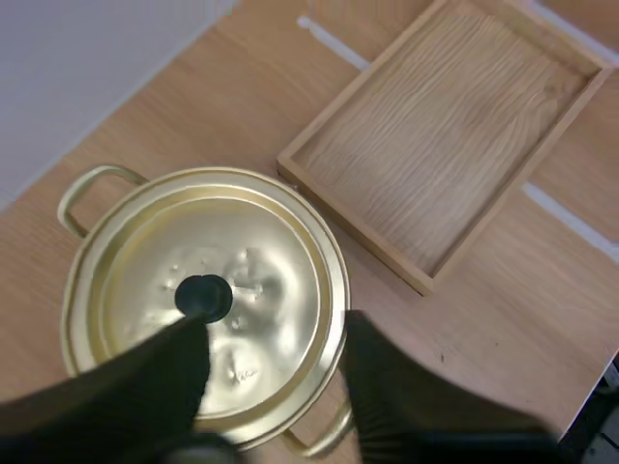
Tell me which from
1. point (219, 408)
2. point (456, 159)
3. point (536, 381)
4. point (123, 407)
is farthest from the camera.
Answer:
point (456, 159)

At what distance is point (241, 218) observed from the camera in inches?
10.42

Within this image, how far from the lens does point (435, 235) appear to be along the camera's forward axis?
326 millimetres

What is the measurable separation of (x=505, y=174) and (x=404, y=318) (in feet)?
0.52

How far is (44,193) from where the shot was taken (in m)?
0.36

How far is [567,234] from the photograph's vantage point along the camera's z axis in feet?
1.07

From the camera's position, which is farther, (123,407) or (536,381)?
(536,381)

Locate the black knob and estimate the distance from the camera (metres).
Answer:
(203,297), 0.226 metres

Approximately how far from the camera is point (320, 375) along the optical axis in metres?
0.23

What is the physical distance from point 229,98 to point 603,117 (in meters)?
0.36

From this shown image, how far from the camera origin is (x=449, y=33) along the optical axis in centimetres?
38.4

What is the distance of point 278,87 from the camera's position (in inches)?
15.09

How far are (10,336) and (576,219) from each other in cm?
50.3

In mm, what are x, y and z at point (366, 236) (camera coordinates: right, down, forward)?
(44, 8, 319)

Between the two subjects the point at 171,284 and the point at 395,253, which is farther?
the point at 395,253

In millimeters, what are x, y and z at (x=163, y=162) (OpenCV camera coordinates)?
(-145, -62, 364)

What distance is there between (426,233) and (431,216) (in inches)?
0.67

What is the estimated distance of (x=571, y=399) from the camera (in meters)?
0.29
